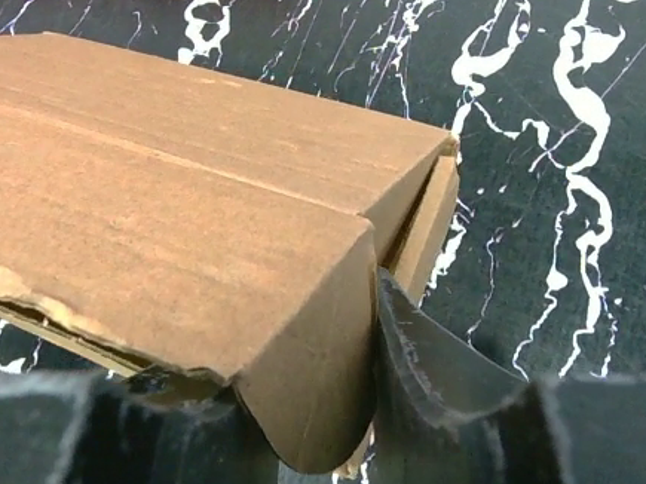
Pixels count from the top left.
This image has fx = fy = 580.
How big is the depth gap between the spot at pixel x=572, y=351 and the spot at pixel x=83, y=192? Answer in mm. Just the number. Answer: 90
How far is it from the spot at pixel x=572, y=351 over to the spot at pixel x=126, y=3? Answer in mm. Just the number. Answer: 254
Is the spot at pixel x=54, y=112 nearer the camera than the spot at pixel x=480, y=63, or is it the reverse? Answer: spot at pixel x=54, y=112
